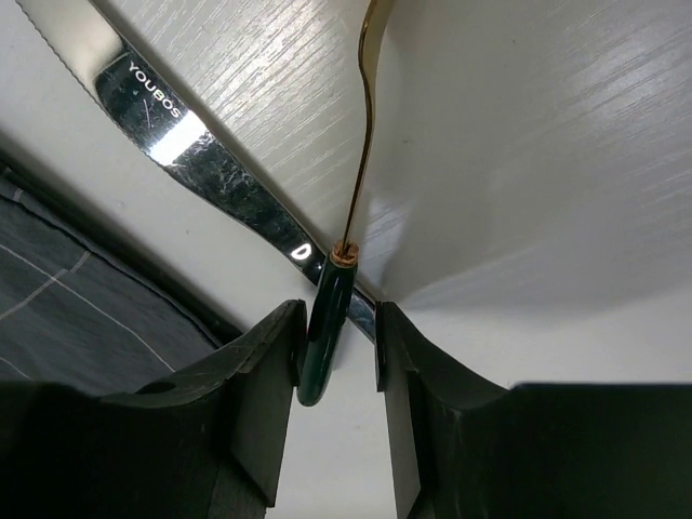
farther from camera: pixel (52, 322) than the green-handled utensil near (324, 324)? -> Yes
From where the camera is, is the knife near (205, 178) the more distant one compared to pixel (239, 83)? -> Yes
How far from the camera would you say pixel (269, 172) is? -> 4.9in.
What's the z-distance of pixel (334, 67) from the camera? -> 4.0in or so.
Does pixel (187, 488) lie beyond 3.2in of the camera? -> No
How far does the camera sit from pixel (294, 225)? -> It's about 5.3in away.
